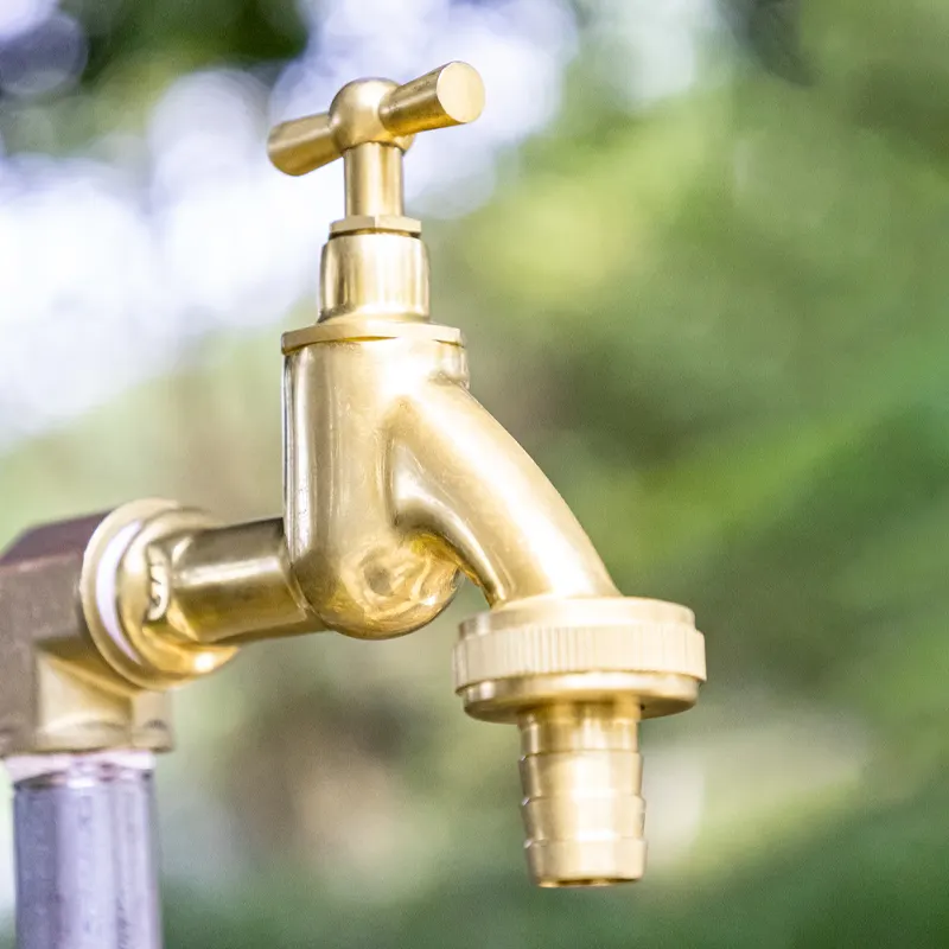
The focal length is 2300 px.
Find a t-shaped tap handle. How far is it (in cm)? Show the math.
Location: (379, 132)
Opposite edges: (286, 172), (483, 84)
Apparent size = sqrt((483 - 286)^2 + (172 - 84)^2) = 216 px
Actual size ≈ 2.9 cm
Distance from the camera = focal length * actual size / apparent size = 2300 * 2.9 / 216 = 30.9 cm
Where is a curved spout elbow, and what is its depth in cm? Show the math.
Location: (488, 503)
Opposite edges: (400, 408), (578, 596)
Apparent size = sqrt((578 - 400)^2 + (596 - 408)^2) = 259 px
Actual size ≈ 3.3 cm
Distance from the camera = focal length * actual size / apparent size = 2300 * 3.3 / 259 = 29.3 cm
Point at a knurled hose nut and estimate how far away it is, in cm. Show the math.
Location: (580, 718)
Opposite edges: (578, 599), (583, 884)
Apparent size = sqrt((583 - 578)^2 + (884 - 599)^2) = 285 px
Actual size ≈ 3.5 cm
Distance from the camera = focal length * actual size / apparent size = 2300 * 3.5 / 285 = 28.2 cm
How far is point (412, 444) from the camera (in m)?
0.304
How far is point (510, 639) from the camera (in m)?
0.282
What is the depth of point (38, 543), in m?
0.332
